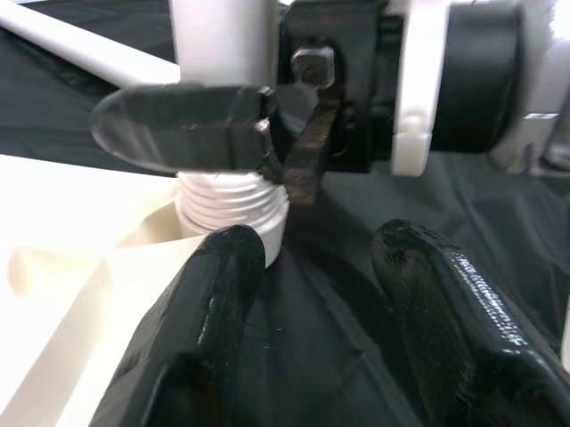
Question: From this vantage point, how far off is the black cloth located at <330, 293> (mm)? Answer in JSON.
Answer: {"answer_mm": 175}

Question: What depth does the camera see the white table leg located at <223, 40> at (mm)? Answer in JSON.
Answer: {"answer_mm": 106}

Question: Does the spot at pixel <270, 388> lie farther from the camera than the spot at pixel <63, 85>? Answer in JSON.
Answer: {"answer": false}

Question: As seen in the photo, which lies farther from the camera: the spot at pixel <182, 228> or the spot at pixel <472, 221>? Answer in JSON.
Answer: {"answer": "spot at pixel <472, 221>"}

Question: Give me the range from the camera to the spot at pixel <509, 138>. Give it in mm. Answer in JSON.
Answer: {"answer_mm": 101}

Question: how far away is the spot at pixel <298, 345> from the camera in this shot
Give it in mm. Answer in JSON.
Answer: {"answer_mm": 156}

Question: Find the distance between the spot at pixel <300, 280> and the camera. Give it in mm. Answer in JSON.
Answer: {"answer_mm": 178}

